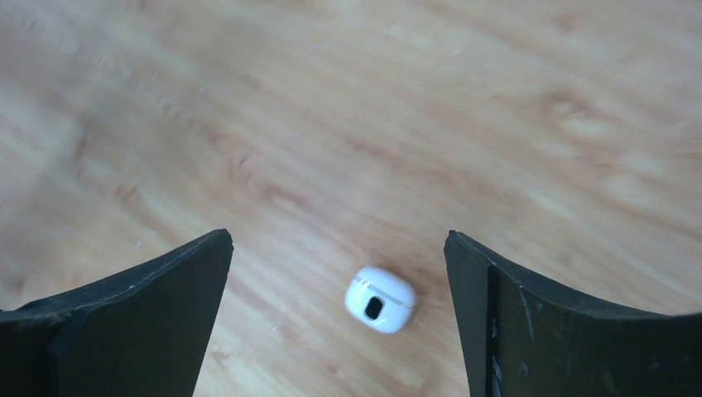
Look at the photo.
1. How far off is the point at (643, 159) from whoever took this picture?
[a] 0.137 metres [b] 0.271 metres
[b] 0.271 metres
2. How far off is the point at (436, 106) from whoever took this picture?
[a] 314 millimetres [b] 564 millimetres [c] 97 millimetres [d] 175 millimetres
[a] 314 millimetres
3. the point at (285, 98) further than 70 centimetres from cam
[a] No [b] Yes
[a] No
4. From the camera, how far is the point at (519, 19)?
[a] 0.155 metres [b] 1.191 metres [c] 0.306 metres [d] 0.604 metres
[c] 0.306 metres
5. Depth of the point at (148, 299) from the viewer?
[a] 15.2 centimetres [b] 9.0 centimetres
[b] 9.0 centimetres
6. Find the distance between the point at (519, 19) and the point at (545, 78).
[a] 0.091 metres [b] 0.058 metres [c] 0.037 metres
[b] 0.058 metres
